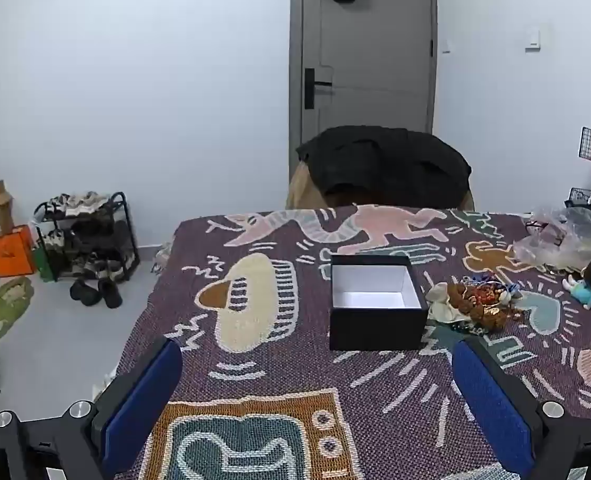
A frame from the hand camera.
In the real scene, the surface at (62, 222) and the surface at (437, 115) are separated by 239 cm, point to point.
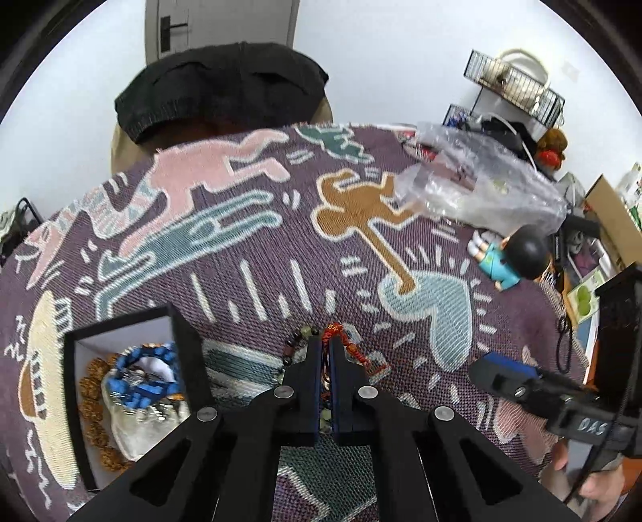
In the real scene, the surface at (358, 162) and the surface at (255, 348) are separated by 30 cm, point to point.
